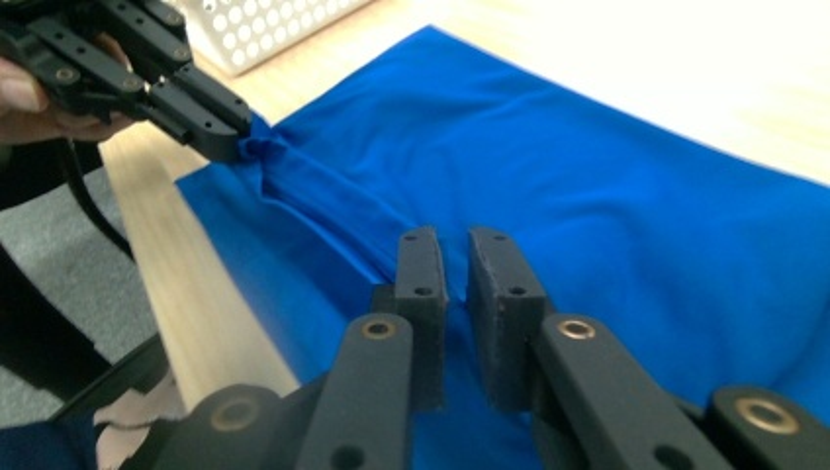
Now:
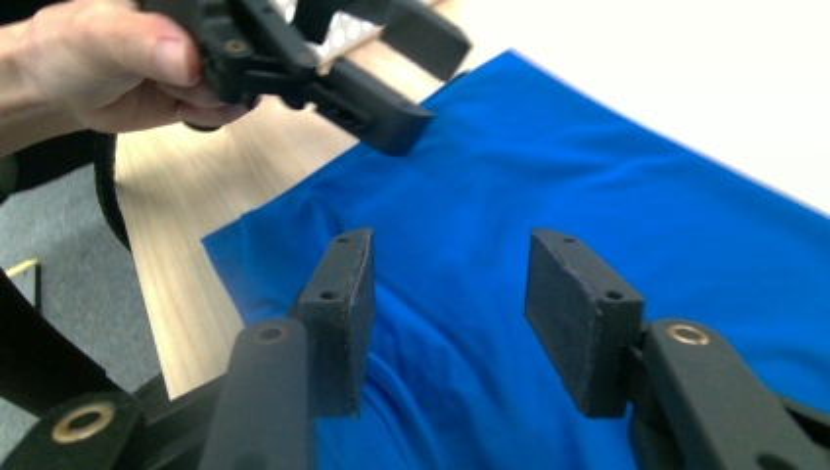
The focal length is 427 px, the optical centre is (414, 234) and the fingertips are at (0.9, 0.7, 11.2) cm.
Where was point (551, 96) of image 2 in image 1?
[456, 55]
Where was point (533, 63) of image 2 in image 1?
[446, 32]
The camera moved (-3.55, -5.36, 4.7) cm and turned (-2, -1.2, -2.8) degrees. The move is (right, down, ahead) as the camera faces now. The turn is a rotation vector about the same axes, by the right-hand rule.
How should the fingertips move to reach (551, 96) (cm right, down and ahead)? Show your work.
Same point in image 1: (456, 55)
Lens distortion: small
With the camera's turn undone = (456, 55) rotated by (2, 1.2, 2.8) degrees = (475, 39)
Shift in x = 475 - 551 = -76 px
Pixels from centre = 475 - 414 = 61 px
Depth = (focal length * move right - pixels from centre * move ahead) / shift = (427 * (-3.55) - 61 * 4.7) / (-76) = (-1515.85 - 286.7) / (-76) = -1802.55 / (-76) = 23.7 cm
Right of the camera = (x - centre x) * depth / focal length = (551 - 414) * 23.7 / 427 = 7.6 cm
Down from the camera = (y - centre y) * depth / focal length = (96 - 234) * 23.7 / 427 = -7.7 cm
From the fingertips = (right, down, depth) - fingertips = (7.6, -7.7, 23.7) - (0.9, 0.7, 11.2) = (6.7, -8.4, 12.5) cm
Would the fingertips close on that exact spot? no
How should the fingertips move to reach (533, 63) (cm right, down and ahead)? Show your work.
Same point in image 1: (446, 32)
Lens distortion: small
With the camera's turn undone = (446, 32) rotated by (2, 1.2, 2.8) degrees = (466, 15)
Shift in x = 466 - 533 = -67 px
Pixels from centre = 466 - 414 = 52 px
Depth = (focal length * move right - pixels from centre * move ahead) / shift = (427 * (-3.55) - 52 * 4.7) / (-67) = (-1515.85 - 244.4) / (-67) = -1760.25 / (-67) = 26.3 cm
Right of the camera = (x - centre x) * depth / focal length = (533 - 414) * 26.3 / 427 = 7.3 cm
Down from the camera = (y - centre y) * depth / focal length = (63 - 234) * 26.3 / 427 = -10.5 cm
From the fingertips = (right, down, depth) - fingertips = (7.3, -10.5, 26.3) - (0.9, 0.7, 11.2) = (6.4, -11.2, 15.1) cm
Would the fingertips close on that exact spot? no
